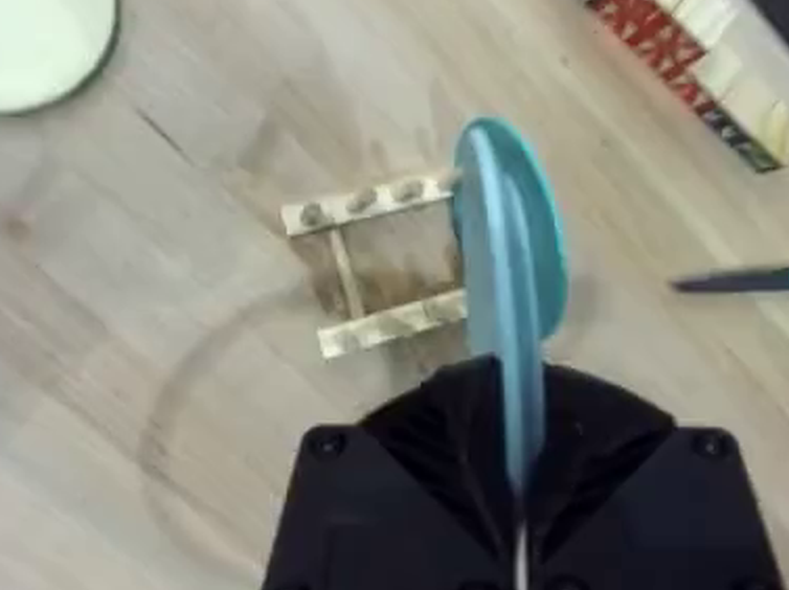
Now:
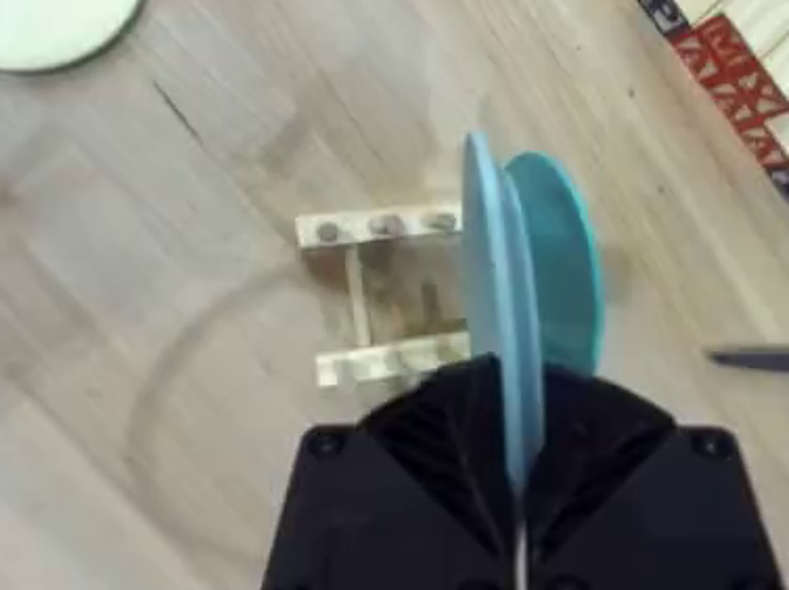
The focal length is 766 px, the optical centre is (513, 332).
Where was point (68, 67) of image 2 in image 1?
[54, 104]
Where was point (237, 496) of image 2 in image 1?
[265, 472]
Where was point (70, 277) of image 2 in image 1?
[85, 292]
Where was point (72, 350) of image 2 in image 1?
[96, 358]
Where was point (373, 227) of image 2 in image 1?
[350, 207]
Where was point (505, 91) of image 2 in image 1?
[450, 71]
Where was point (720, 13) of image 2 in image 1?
out of view
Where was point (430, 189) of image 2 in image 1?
[397, 169]
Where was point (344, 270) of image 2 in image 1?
[330, 251]
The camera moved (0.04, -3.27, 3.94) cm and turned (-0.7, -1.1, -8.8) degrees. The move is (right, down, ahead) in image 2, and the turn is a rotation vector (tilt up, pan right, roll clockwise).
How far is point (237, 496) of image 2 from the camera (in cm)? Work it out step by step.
Match in image 1: (265, 472)
Lens distortion: small
Without the rotation = (265, 472) rotated by (0.7, 1.1, 8.8) degrees = (264, 423)
Disparity in y = 423 - 496 = -73 px
Pixels from centre = 423 - 332 = 91 px
Depth = (focal length * move down - pixels from centre * move ahead) / disparity = (766 * (-3.27) - 91 * 3.94) / (-73) = (-2504.82 - 358.54) / (-73) = -2863.36 / (-73) = 39.2 cm
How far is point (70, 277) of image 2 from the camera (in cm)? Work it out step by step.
Match in image 1: (85, 292)
Lens distortion: small
Without the rotation = (85, 292) rotated by (0.7, 1.1, 8.8) degrees = (115, 220)
Disparity in y = 220 - 277 = -57 px
Pixels from centre = 220 - 332 = -112 px
Depth = (focal length * move down - pixels from centre * move ahead) / disparity = (766 * (-3.27) - (-112) * 3.94) / (-57) = (-2504.82 - (-441.28)) / (-57) = -2063.54 / (-57) = 36.2 cm
